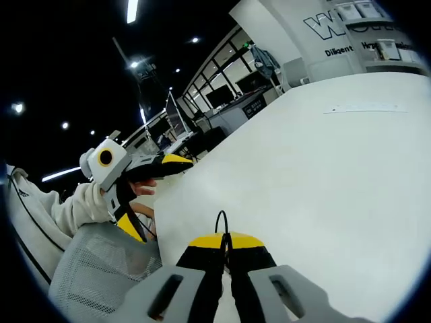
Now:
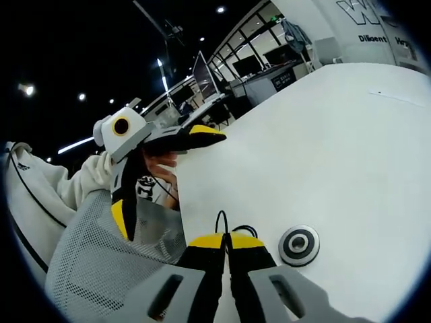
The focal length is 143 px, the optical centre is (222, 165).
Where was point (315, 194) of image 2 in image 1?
[256, 220]
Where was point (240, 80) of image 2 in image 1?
[213, 111]
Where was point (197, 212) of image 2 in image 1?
[170, 240]
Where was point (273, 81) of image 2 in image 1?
[245, 110]
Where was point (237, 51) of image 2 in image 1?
[211, 81]
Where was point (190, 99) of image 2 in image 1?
[167, 132]
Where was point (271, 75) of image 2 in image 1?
[243, 104]
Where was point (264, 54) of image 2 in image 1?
[236, 83]
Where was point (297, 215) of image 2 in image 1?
hidden
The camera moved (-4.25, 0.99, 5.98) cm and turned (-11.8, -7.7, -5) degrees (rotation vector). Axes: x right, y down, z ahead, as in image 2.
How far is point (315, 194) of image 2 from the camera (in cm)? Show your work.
Same point in image 1: (256, 220)
Lens distortion: too large to triangulate
Estimated depth ≈ 15.0 cm
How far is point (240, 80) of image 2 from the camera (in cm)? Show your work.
Same point in image 1: (213, 111)
Lens distortion: too large to triangulate
Estimated depth ≈ 238.7 cm
